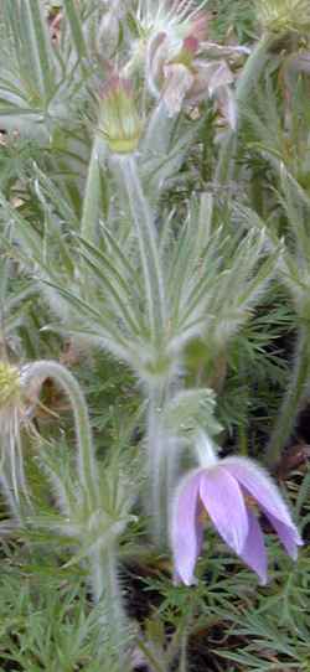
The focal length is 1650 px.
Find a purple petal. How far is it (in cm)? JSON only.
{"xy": [186, 527], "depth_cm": 57.4}
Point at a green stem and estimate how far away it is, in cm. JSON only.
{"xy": [92, 495], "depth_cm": 62.1}
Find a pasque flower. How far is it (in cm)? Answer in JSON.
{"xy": [228, 515], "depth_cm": 56.6}
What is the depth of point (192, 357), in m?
0.654
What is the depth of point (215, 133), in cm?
77.5
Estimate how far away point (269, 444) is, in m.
0.739
